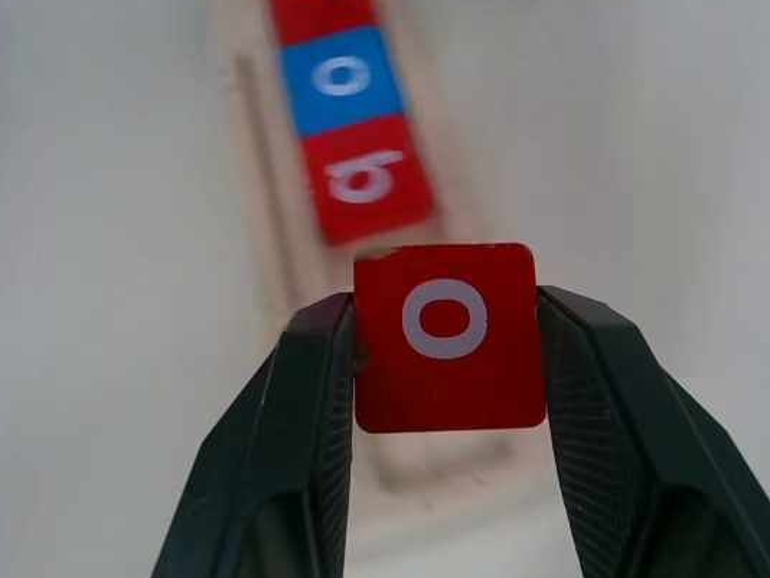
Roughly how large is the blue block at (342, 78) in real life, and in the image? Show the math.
Actual size ≈ 3.2 cm
Edge pixels: (289, 93), (391, 66)
Apparent size = √((391 − 289)² + (93 − 66)²) = 106 px
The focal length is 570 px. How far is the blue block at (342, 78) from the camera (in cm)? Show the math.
Distance from the camera = focal length × actual size / apparent size = 570 × 3.2 / 106 = 17.2 cm
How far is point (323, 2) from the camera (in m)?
0.182
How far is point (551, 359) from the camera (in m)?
0.091
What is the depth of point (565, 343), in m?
0.083
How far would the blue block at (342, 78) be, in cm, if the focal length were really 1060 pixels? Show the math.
Distance from the camera = focal length × actual size / apparent size = 1060 × 3.2 / 106 = 32.0 cm
